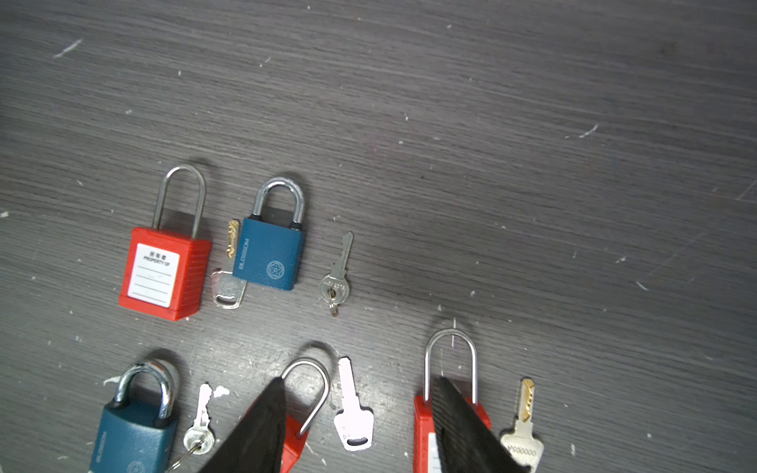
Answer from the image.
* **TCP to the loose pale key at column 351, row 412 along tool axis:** 4.0 centimetres
